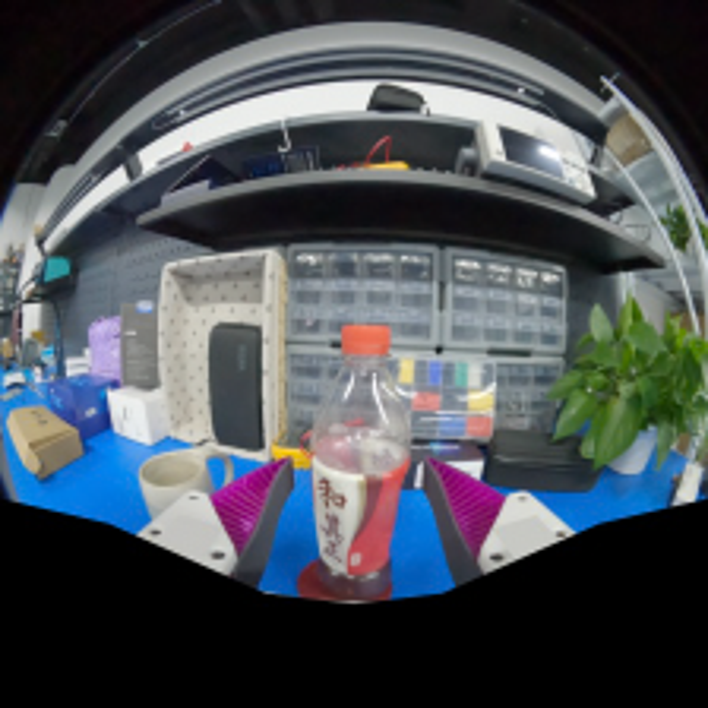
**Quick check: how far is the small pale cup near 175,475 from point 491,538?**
11.4 inches

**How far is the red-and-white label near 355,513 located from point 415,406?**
12.1 inches

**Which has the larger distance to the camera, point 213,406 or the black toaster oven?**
not visible

